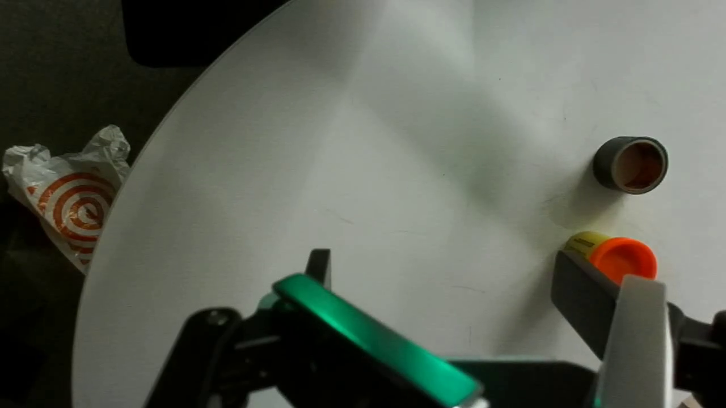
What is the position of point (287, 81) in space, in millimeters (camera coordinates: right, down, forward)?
(-65, -104, 347)

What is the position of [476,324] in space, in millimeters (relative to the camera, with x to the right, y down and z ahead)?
(102, 109, 384)

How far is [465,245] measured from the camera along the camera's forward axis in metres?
0.371

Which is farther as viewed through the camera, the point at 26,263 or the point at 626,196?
the point at 26,263

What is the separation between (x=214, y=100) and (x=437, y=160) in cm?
19.6

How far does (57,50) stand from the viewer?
113.9cm

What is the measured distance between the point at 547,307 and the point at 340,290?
0.190 meters

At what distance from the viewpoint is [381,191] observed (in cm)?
36.2

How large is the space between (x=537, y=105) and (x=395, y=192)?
0.140 meters

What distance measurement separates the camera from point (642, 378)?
0.076 m

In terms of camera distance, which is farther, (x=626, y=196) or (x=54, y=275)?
(x=54, y=275)

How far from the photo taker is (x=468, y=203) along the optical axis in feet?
1.197

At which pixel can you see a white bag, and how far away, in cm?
[76,206], 105.3 cm

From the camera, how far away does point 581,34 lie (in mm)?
339

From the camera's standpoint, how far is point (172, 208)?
0.366m

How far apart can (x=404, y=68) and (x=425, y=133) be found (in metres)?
0.056

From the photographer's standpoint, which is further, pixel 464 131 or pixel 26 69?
pixel 26 69

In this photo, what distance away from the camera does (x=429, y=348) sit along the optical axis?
388mm
